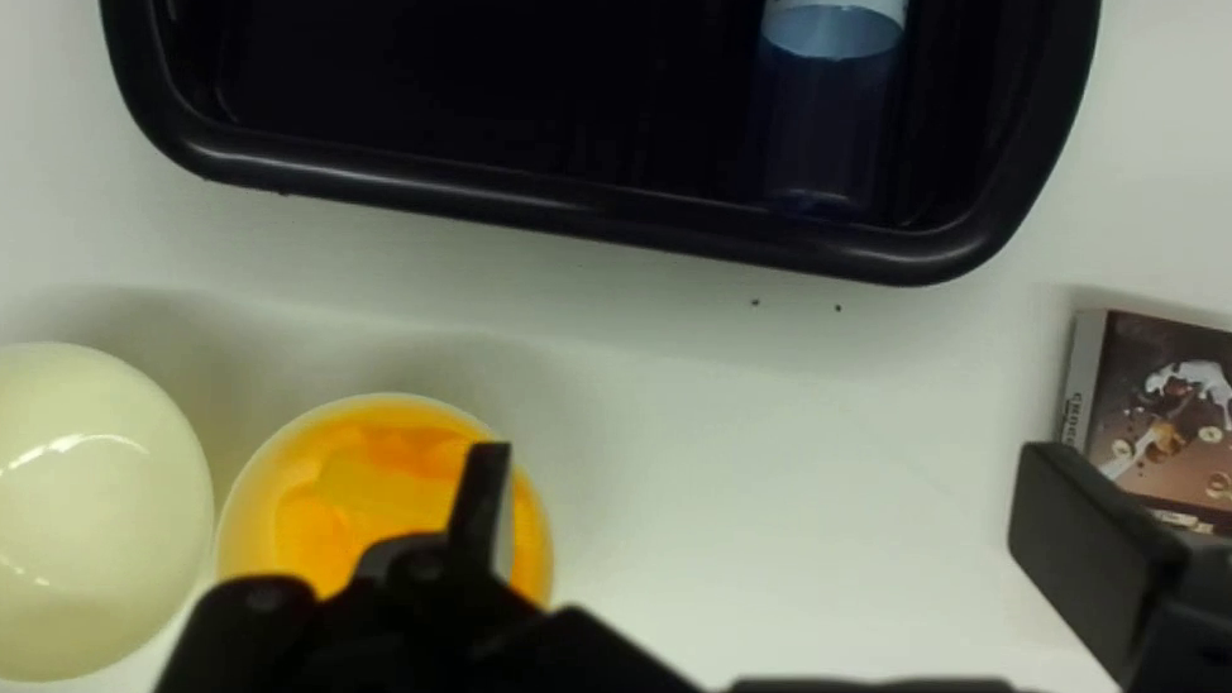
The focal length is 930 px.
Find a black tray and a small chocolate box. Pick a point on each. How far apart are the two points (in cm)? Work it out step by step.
Black tray: at (524, 201), depth ≈ 23.0 cm
Small chocolate box: at (1188, 417), depth ≈ 24.9 cm
Difference across the image ≈ 18.5 cm
Depth difference = 24.9 - 23.0 = 1.9 cm
Total distance = sqrt(difference across the image^2 + depth difference^2) = sqrt(18.5^2 + 1.9^2) = 18.6 cm
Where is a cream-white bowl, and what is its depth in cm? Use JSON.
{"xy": [39, 516], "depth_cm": 24.4}
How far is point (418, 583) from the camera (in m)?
0.11
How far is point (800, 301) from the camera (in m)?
0.27
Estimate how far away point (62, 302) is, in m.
0.26
